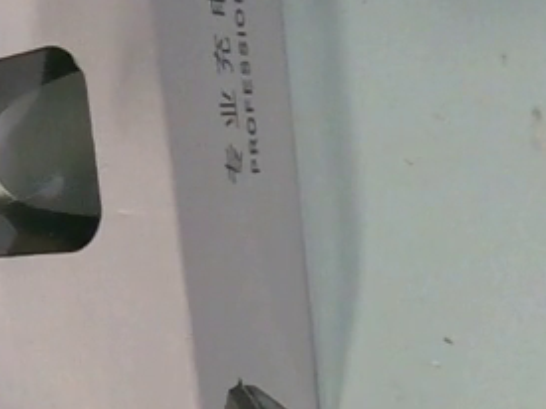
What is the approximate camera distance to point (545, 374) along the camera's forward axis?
208 millimetres

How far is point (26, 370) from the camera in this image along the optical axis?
0.638 ft

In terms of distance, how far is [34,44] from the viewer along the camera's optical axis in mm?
184

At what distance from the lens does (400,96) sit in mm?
217

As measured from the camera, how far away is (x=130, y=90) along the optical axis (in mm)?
176

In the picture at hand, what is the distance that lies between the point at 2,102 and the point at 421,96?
9.7 centimetres

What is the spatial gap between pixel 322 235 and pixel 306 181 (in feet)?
0.047

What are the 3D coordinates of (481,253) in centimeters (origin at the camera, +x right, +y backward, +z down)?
(4.7, -21.2, 1.2)

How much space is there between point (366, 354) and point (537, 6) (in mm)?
89

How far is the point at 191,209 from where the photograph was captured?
0.592 feet

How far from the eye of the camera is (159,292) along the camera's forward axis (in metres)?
0.178

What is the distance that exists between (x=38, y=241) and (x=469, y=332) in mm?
104

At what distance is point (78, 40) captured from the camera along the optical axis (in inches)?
7.06

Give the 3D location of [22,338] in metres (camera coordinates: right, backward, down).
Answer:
(-0.059, -0.194, 0.031)

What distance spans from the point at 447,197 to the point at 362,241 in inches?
0.90

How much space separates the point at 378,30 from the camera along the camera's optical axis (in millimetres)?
218

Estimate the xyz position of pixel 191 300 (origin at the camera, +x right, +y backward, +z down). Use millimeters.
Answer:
(-17, -178, 20)

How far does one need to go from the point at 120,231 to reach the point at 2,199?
33 mm
